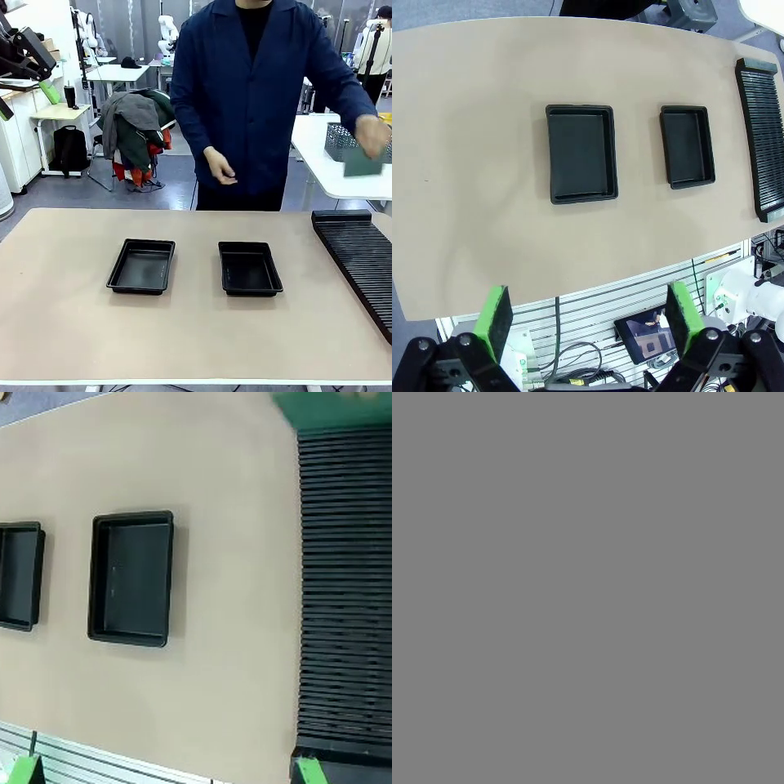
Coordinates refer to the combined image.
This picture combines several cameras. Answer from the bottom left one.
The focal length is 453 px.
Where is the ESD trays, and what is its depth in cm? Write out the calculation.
Pixel: (131, 577)
Endpoints: (126, 644), (134, 513)
Apparent size = sqrt((134 - 126)^2 + (644 - 513)^2) = 131 px
Physical size: about 19.1 cm
Distance from the camera = focal length * physical size / apparent size = 453 * 19.1 / 131 = 66.0 cm
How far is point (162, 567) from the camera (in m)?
0.649
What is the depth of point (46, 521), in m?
0.764
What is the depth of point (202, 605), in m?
0.623
